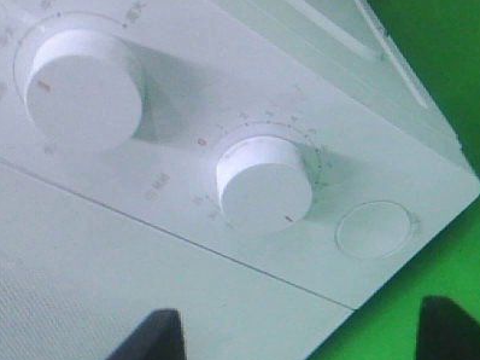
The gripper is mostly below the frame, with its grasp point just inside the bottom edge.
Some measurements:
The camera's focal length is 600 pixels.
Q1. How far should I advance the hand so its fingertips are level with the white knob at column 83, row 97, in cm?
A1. roughly 9.4 cm

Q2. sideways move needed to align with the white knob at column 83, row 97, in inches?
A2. left 2.5 in

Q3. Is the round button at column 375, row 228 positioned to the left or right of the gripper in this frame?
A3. right

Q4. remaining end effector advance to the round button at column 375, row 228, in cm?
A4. roughly 13.9 cm

